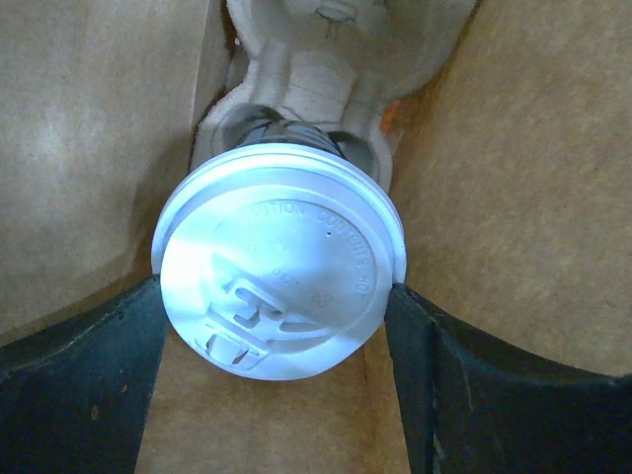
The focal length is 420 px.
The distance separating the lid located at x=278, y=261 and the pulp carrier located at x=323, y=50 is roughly 12.4 centimeters.
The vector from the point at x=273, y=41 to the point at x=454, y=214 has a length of 11.9 centimeters.
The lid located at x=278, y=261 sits 13.3 centimeters from the camera.
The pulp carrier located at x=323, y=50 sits 20.7 centimeters from the camera.
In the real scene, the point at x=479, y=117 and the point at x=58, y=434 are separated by 17.8 centimeters, point to point.
